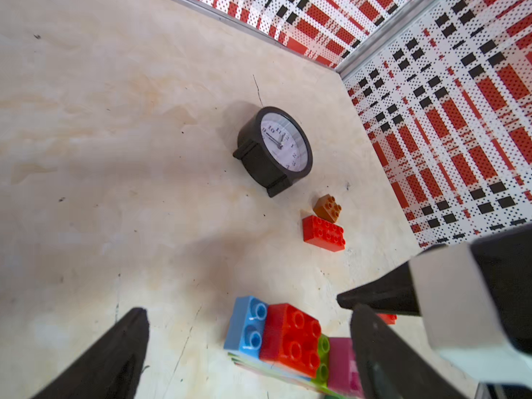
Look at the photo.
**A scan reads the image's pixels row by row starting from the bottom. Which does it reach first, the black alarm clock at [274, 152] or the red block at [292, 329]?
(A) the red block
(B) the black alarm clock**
A

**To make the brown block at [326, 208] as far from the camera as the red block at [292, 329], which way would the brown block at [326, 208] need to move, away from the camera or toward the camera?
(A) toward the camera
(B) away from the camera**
A

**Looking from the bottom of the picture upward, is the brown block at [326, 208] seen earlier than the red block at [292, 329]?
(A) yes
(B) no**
B

